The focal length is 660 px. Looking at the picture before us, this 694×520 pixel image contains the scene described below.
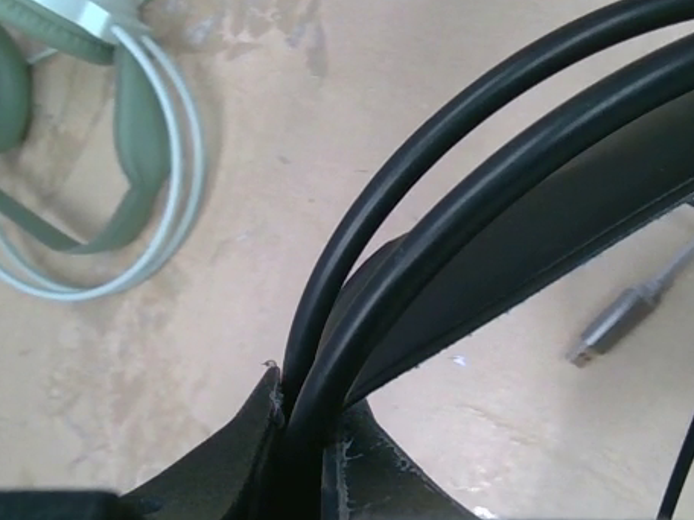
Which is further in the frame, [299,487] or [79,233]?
[79,233]

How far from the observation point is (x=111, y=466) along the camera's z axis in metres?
0.429

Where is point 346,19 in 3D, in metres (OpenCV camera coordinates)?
(-0.001, -0.141, 0.387)

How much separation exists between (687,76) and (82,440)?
44.4 cm

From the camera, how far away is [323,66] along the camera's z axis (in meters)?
0.390

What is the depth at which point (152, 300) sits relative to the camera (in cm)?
42.6

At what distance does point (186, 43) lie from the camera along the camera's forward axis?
16.95 inches

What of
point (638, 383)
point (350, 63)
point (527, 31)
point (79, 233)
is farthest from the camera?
point (79, 233)

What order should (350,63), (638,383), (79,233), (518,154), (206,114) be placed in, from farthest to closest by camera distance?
1. (79,233)
2. (206,114)
3. (350,63)
4. (638,383)
5. (518,154)

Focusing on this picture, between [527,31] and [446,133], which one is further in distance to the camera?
[527,31]

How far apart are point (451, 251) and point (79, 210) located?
1.365 feet

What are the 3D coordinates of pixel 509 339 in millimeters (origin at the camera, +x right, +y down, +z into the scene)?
(84, 41, 337)

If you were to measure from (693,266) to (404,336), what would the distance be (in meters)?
0.259

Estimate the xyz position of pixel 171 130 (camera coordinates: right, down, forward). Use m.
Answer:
(-0.101, -0.075, 0.379)

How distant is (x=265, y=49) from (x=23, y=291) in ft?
0.734

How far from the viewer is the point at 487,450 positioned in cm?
33.7

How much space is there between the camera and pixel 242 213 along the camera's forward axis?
0.405 metres

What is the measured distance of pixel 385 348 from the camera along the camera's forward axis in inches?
3.98

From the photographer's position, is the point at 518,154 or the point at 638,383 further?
the point at 638,383

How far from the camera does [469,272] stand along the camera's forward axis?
0.098 meters

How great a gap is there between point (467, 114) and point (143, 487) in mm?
73

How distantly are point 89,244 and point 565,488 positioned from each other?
31.1 centimetres

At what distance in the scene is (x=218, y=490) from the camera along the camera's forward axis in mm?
84
